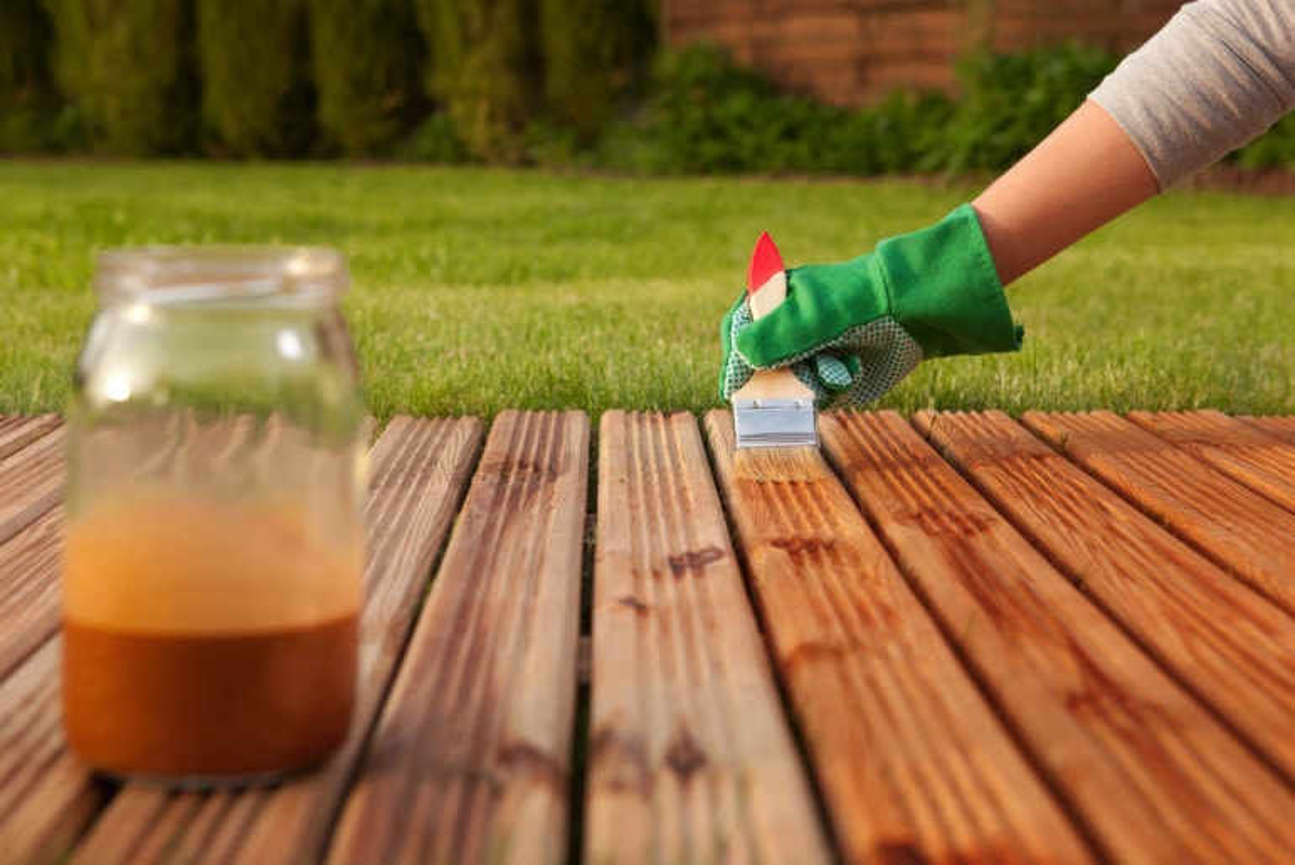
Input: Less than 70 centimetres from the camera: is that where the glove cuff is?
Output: nope
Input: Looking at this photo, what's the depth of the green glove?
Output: 139.8 centimetres
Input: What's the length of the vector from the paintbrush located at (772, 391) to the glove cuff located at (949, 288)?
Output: 11.8 centimetres
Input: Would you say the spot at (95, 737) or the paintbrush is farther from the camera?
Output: the paintbrush
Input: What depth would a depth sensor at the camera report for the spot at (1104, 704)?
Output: 101.8 centimetres
